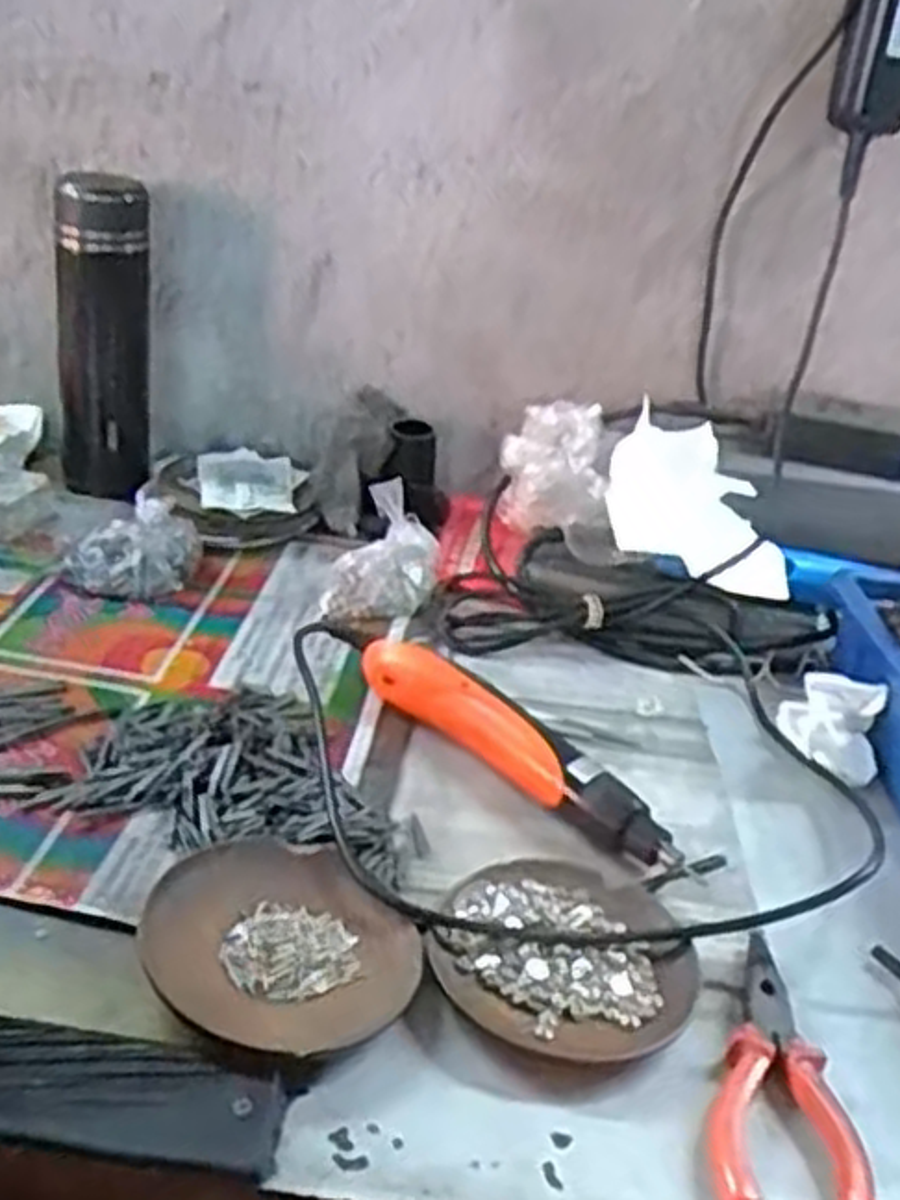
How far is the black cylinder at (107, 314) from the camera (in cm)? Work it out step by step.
Edges: (105, 172), (103, 499)
Actual size ≈ 22.9 cm
Apparent size = √((105 - 103)² + (499 - 172)²) = 327 px
Focal length ≈ 1190 px
Depth = focal length · actual size / apparent size = 1190 · 22.9 / 327 = 83.3 cm
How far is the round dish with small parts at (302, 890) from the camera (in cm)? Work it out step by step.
Edges: (137, 947), (423, 947)
Actual size ≈ 12.1 cm
Apparent size = 423 - 137 = 286 px
Depth = focal length · actual size / apparent size = 1190 · 12.1 / 286 = 50.3 cm
